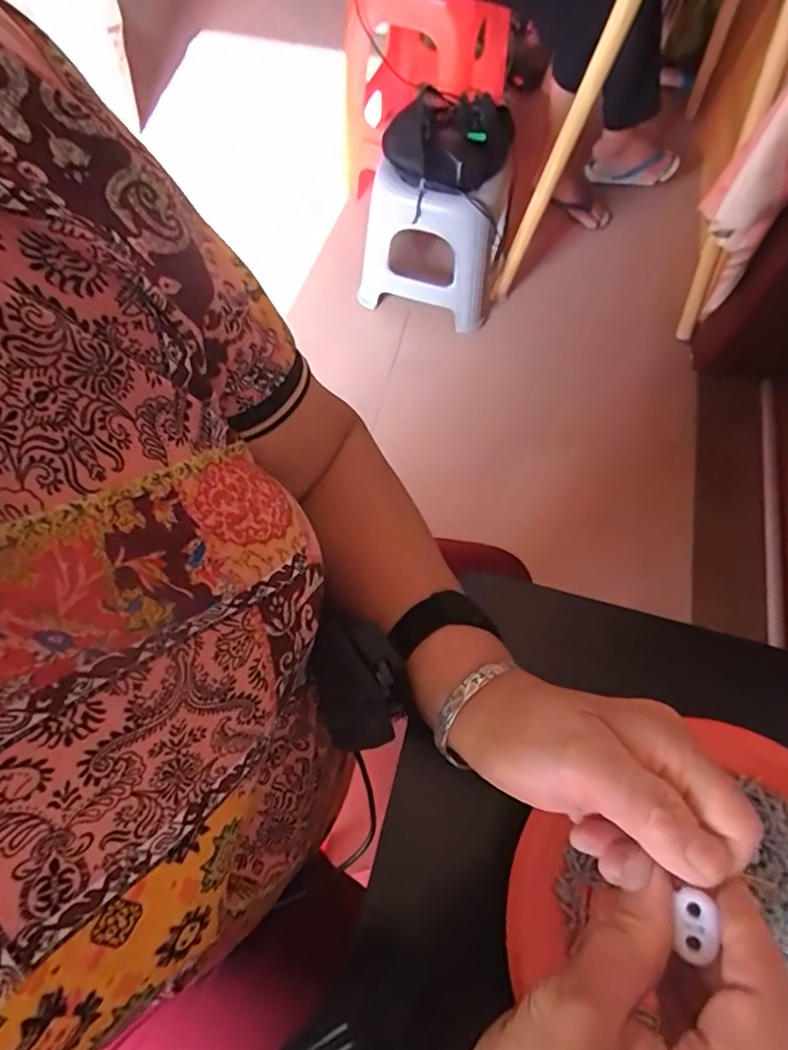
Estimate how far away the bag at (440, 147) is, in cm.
118.0
